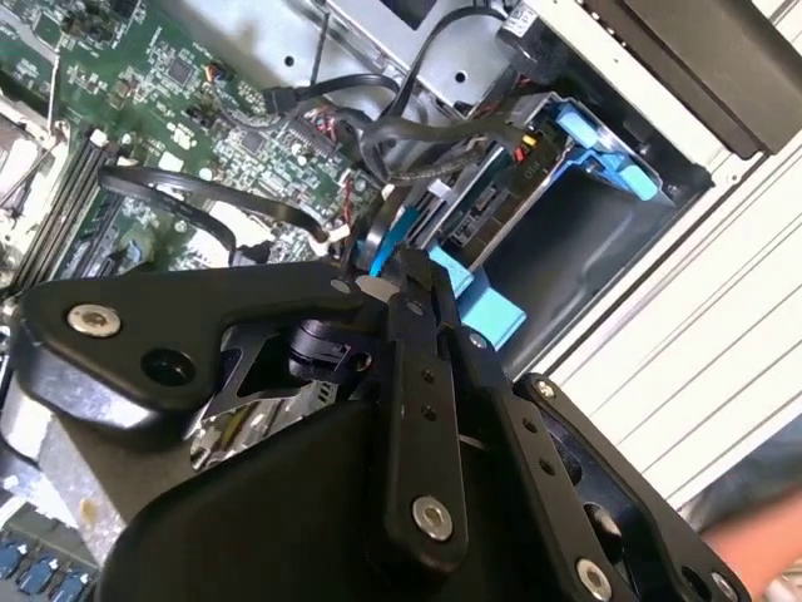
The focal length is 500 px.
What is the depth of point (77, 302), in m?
0.070
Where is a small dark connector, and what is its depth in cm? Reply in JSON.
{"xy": [282, 100], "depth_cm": 28.6}
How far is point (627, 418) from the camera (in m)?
0.411
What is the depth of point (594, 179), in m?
0.283
